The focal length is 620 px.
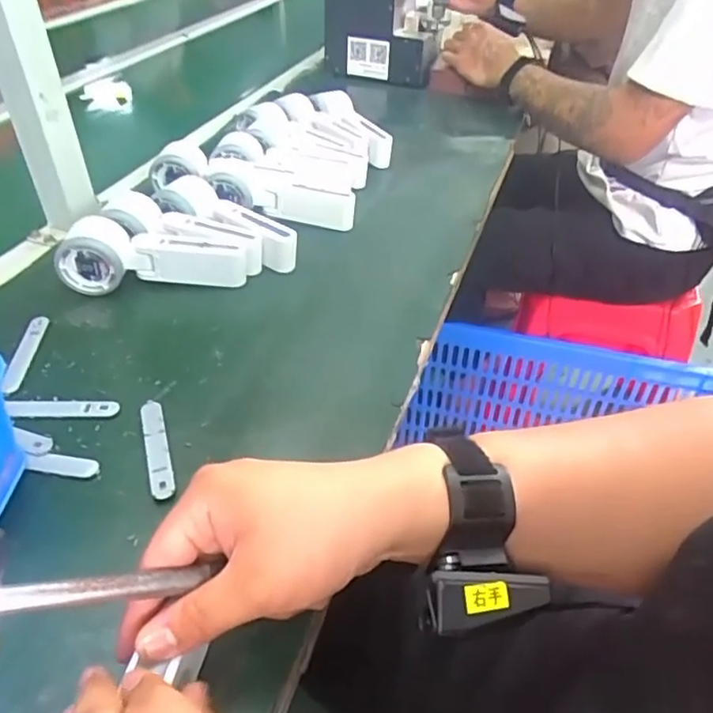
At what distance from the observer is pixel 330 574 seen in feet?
0.941

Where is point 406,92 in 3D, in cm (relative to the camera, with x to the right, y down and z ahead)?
(8.6, -45.3, 105.7)

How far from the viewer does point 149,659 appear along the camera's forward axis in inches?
11.06

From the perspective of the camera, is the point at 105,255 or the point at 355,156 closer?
the point at 105,255

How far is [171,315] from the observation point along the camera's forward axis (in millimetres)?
552

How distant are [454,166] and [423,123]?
0.451 feet

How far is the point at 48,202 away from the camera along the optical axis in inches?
25.57

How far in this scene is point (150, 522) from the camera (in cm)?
39.2

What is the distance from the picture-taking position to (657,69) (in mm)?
786

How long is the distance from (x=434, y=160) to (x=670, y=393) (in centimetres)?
57.4

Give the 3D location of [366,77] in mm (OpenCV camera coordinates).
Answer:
(17, -487, 1076)

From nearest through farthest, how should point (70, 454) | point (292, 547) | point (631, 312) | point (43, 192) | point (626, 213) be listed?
point (292, 547) → point (70, 454) → point (43, 192) → point (626, 213) → point (631, 312)

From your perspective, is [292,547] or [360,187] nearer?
[292,547]

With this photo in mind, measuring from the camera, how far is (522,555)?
0.327 meters

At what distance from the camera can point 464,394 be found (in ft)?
3.888

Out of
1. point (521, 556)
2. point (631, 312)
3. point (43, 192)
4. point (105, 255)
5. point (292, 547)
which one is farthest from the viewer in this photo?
point (631, 312)

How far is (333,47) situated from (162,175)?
537mm

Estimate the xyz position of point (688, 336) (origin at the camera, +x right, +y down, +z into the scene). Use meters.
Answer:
(0.580, -0.035, 1.076)

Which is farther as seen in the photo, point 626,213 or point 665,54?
point 626,213

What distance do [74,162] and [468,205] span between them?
436 millimetres

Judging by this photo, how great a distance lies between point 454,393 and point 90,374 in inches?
31.70

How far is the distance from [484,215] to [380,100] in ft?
1.565

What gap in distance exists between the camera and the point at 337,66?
43.10 inches
